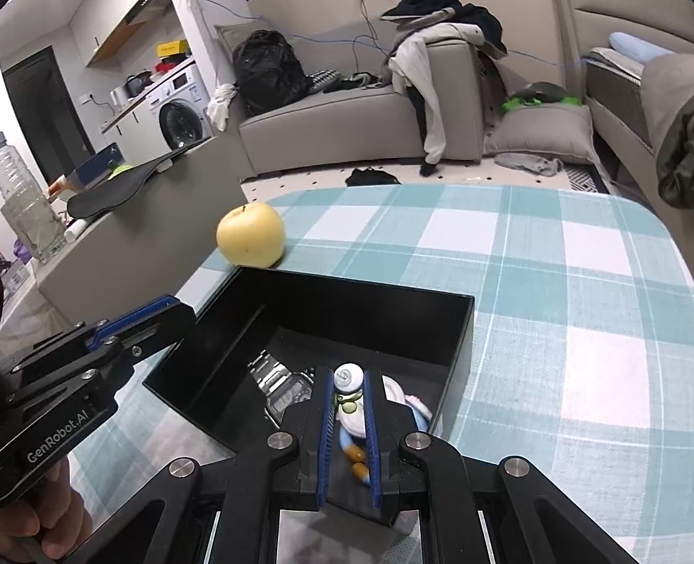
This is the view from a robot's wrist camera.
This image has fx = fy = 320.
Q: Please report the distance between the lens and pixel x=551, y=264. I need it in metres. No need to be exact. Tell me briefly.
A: Pixel x=551, y=264 lies at roughly 0.25 m from the camera.
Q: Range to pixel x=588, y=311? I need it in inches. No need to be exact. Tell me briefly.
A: Pixel x=588, y=311 has a depth from the camera of 8 in.
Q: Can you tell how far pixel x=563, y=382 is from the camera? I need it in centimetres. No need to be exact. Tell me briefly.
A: In this image, the depth of pixel x=563, y=382 is roughly 17 cm.
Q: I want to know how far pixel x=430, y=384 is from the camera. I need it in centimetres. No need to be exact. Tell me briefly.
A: Pixel x=430, y=384 is at a depth of 20 cm.
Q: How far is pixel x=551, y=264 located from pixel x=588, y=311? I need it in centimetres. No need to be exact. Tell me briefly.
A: The segment joining pixel x=551, y=264 and pixel x=588, y=311 has a length of 6 cm.
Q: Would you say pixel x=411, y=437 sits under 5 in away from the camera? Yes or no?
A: Yes
